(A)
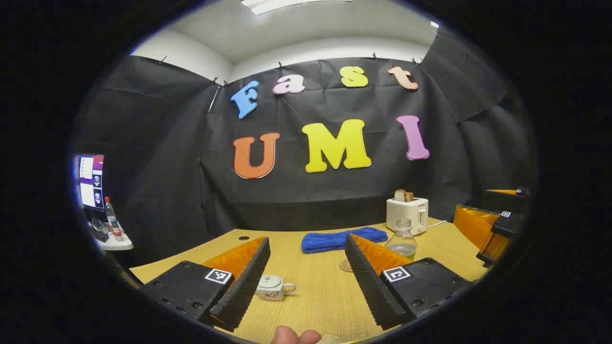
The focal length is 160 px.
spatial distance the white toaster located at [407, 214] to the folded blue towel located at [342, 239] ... 261 millimetres
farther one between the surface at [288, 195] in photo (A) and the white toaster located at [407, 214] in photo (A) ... The surface at [288, 195] in photo (A)
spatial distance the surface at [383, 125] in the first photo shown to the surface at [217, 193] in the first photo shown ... 1078 millimetres
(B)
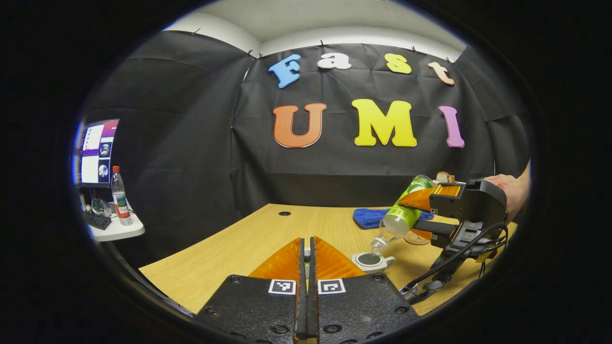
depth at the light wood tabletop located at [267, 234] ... 419 millimetres
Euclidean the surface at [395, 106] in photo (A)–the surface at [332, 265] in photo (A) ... 931 millimetres
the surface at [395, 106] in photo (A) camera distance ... 690 millimetres
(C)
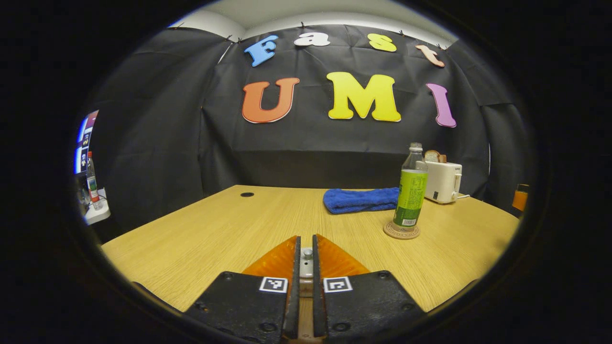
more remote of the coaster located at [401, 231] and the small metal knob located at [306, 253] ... The coaster
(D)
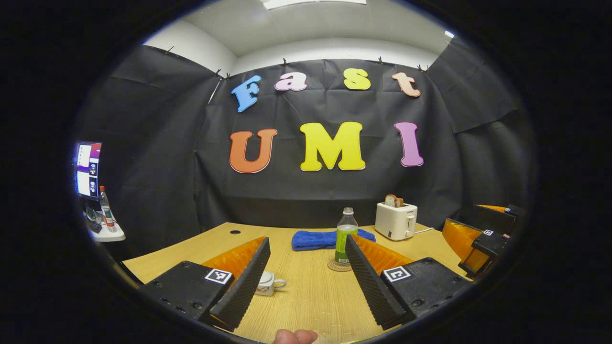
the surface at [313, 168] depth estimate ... 777 millimetres
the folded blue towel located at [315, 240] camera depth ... 517 millimetres
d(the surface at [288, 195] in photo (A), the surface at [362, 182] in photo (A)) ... 376 millimetres
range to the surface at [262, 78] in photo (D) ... 915 millimetres
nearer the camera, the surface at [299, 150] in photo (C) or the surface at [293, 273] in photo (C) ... The surface at [293, 273] in photo (C)
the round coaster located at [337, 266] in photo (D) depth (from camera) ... 360 millimetres
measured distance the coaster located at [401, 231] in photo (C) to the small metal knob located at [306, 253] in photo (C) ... 244 millimetres
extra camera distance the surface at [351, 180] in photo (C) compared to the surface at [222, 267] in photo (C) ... 471 millimetres
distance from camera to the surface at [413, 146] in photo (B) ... 621 millimetres
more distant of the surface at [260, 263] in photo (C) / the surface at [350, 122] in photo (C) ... The surface at [350, 122] in photo (C)
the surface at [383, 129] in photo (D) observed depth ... 727 millimetres
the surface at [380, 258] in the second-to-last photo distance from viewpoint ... 184 millimetres
